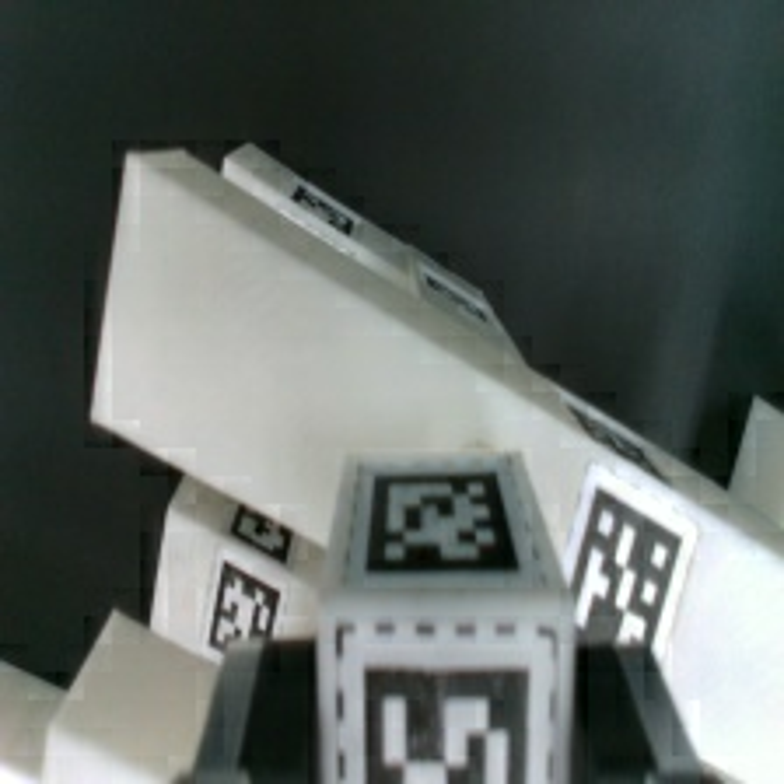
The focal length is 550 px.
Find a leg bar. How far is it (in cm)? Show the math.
Location: (442, 596)
Edge pixels: (320, 619), (572, 619)
Size in pixels = 572 - 320 = 252 px
Real size ~ 3.1 cm
Depth = focal length * real size / size in pixels = 550 * 3.1 / 252 = 6.8 cm
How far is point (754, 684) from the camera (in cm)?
12.7
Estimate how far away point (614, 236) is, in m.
0.207
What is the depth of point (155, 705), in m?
0.134
